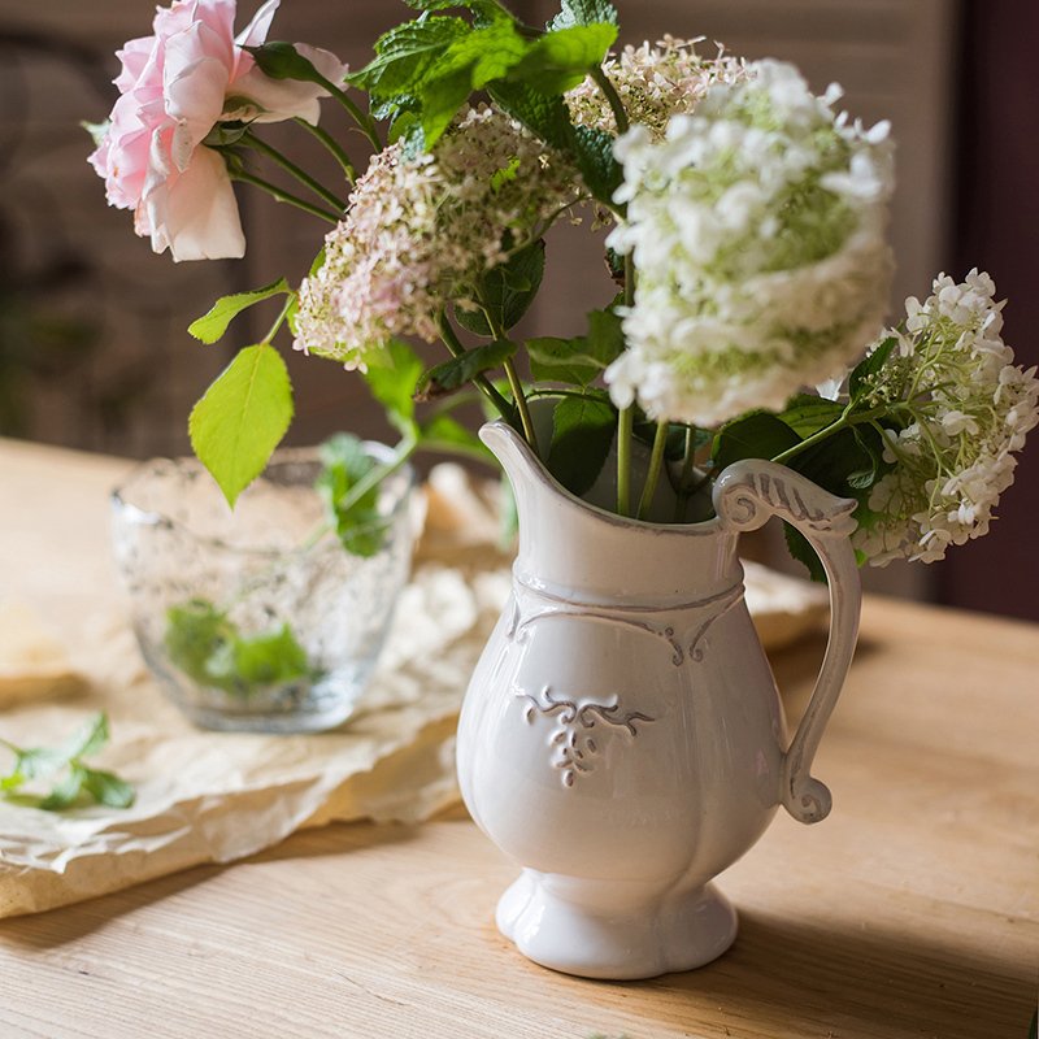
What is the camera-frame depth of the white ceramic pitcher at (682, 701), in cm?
68.3
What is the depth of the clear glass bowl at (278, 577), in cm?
101.8
